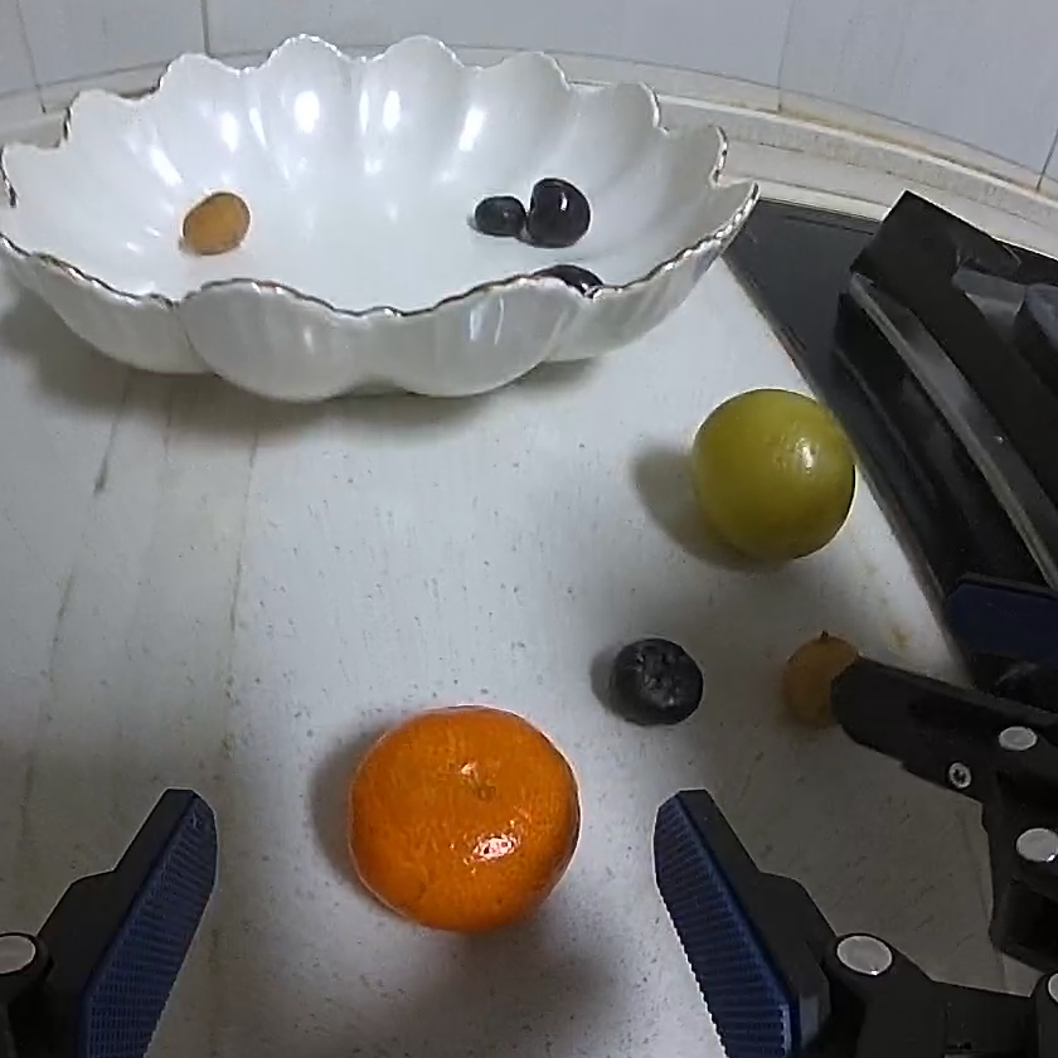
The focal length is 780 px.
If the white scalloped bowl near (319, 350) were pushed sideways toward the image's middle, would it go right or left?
right
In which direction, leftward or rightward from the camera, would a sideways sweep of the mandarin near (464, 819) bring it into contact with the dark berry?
rightward
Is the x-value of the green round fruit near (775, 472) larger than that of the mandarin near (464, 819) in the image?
yes
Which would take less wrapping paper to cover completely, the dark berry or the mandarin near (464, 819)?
the dark berry
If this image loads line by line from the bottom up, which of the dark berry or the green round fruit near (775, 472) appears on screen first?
the dark berry
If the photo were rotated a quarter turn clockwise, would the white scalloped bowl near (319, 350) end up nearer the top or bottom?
top
